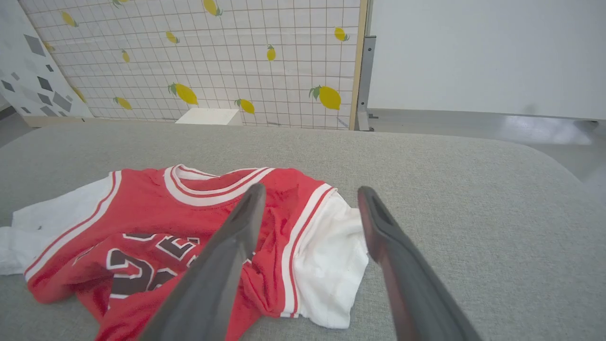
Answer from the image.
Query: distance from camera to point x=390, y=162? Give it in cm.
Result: 33.7 cm
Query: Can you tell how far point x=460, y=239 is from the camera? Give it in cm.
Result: 23.8 cm
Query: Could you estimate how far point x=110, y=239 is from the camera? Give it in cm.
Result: 19.2 cm
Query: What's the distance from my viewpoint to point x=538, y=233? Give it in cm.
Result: 24.3 cm
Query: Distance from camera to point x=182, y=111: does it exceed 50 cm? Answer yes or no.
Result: Yes
